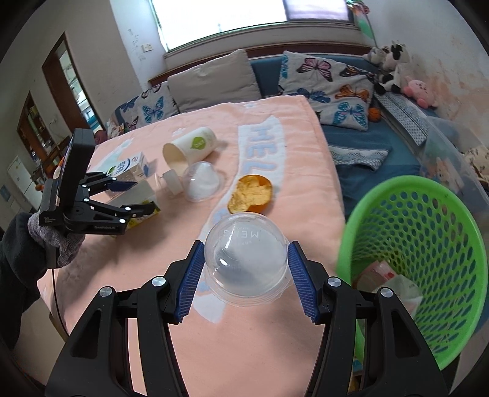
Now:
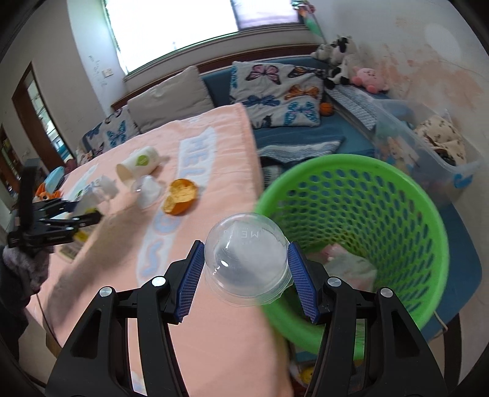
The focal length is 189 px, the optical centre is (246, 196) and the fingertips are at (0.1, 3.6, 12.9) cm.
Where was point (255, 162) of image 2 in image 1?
[333, 167]
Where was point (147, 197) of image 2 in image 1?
[203, 188]
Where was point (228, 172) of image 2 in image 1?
[306, 174]
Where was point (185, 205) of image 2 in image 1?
[260, 208]
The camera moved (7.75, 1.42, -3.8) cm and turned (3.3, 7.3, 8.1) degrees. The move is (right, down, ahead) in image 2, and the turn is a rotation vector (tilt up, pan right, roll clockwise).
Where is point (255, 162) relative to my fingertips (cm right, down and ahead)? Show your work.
Match in image 1: (333, 167)
Lens distortion: too large to triangulate
Depth by eye ≈ 32.7 cm
Right of the camera ≈ 1.7 cm
Down from the camera ≈ -6.1 cm
From the fingertips = (right, down, depth) − fingertips = (1.7, -6.1, 32.7) − (0.1, 3.6, 12.9) = (1.6, -9.7, 19.8) cm
Between the fingers? no
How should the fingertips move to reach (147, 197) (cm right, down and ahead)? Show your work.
Match in image 1: (203, 188)
Lens distortion: too large to triangulate
Depth by eye ≈ 30.6 cm
Right of the camera ≈ -17.7 cm
Down from the camera ≈ 0.0 cm
From the fingertips = (right, down, depth) − fingertips = (-17.7, 0.0, 30.6) − (0.1, 3.6, 12.9) = (-17.8, -3.6, 17.7) cm
Between the fingers? no
